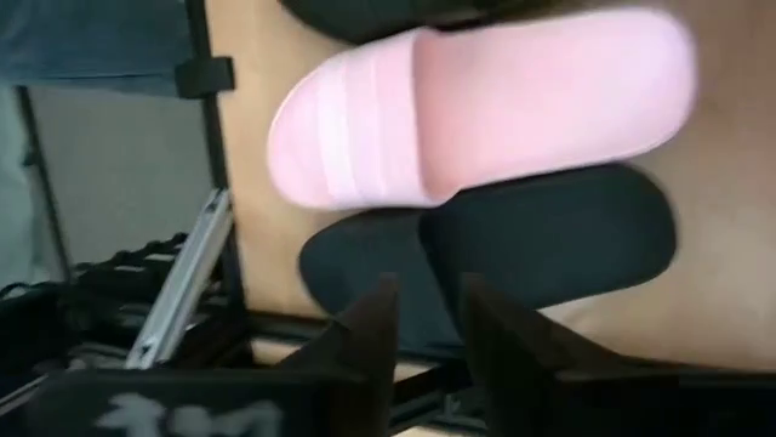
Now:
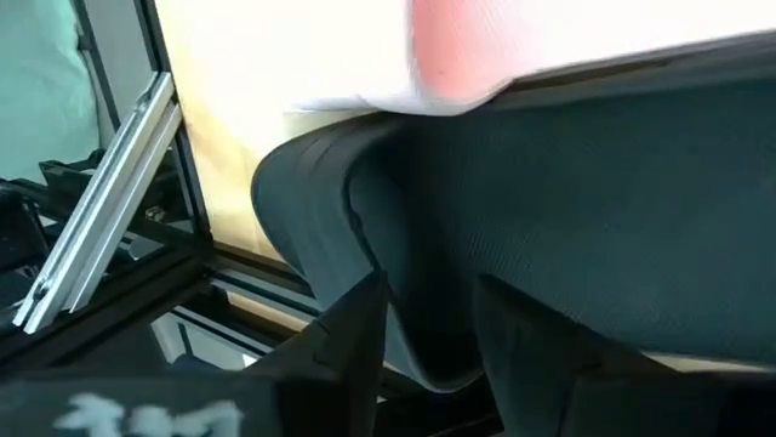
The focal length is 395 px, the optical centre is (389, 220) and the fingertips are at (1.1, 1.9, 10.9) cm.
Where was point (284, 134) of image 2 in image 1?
[315, 226]
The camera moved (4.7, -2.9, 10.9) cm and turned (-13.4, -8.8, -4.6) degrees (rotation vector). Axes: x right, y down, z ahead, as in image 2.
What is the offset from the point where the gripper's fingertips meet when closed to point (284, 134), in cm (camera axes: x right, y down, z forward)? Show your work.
Same point in image 1: (315, 226)
Lens distortion: small
With the camera's turn undone = (315, 226) rotated by (13.4, 8.8, 4.6) degrees = (379, 129)
Shift in x = 379 - 284 = 95 px
Pixels from centre = 379 - 389 = -10 px
Depth = (focal length * move right - pixels from centre * move ahead) / shift = (395 * 4.7 - (-10) * 10.9) / 95 = (1856.5 - (-109)) / 95 = 1965.5 / 95 = 20.7 cm
Right of the camera = (x - centre x) * depth / focal length = (284 - 389) * 20.7 / 395 = -5.5 cm
Down from the camera = (y - centre y) * depth / focal length = (134 - 220) * 20.7 / 395 = -4.5 cm
From the fingertips = (right, down, depth) - fingertips = (-5.5, -4.5, 20.7) - (1.1, 1.9, 10.9) = (-6.6, -6.4, 9.8) cm
Is that point where the fingertips would close? no
